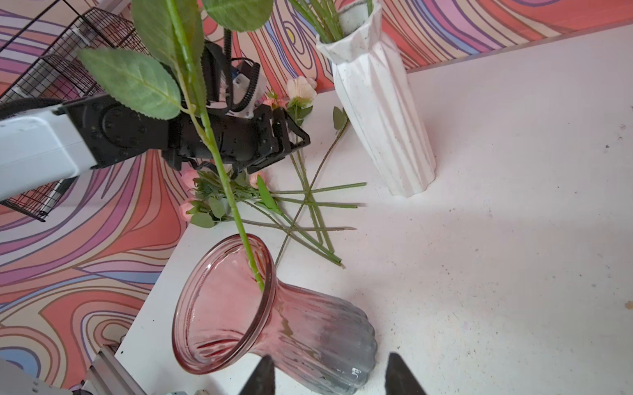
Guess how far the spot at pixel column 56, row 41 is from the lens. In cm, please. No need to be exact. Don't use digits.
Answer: fifty-six centimetres
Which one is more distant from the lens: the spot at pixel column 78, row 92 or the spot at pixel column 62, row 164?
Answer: the spot at pixel column 78, row 92
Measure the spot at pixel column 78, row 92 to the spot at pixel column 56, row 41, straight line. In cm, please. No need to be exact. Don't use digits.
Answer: nine centimetres
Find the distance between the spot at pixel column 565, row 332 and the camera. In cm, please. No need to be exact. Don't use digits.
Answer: twenty-five centimetres
